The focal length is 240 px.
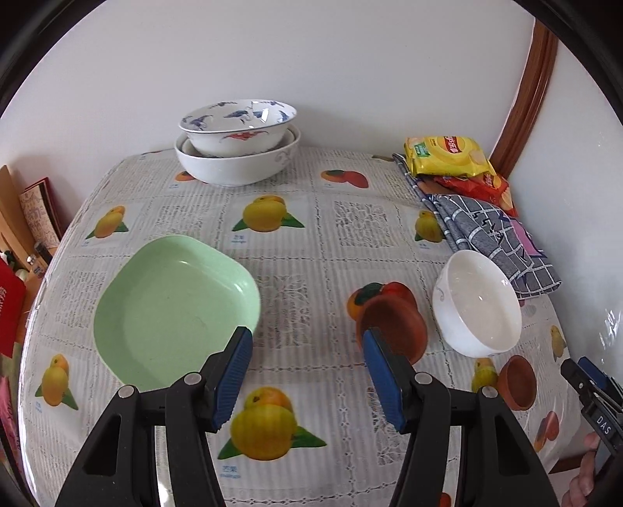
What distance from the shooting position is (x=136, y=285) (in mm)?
193

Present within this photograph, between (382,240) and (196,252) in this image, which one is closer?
(196,252)

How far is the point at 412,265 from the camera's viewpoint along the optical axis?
286mm

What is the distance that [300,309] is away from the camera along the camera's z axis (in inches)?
9.08

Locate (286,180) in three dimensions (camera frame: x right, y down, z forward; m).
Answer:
(-0.033, -0.142, 0.354)

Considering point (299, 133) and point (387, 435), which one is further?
point (299, 133)

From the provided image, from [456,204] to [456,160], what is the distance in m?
0.128

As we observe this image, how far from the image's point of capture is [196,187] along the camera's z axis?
32.5 centimetres

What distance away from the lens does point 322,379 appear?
19.3cm

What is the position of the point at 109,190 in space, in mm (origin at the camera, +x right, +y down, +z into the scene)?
(-360, -148, 305)

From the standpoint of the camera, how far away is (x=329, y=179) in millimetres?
371

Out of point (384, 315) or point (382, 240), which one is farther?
point (382, 240)

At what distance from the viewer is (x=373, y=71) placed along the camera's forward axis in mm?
335

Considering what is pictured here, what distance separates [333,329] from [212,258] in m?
0.132

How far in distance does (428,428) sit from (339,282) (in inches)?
8.20

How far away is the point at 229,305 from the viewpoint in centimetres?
20.5

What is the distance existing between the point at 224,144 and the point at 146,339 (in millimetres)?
243

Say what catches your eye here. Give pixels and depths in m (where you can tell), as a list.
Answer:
- red bag (12, 307)
- table (343, 226): 0.309 m
- white bowl (477, 304): 0.237 m
- green square plate (171, 307): 0.196 m
- brown clay bowl (393, 323): 0.216 m
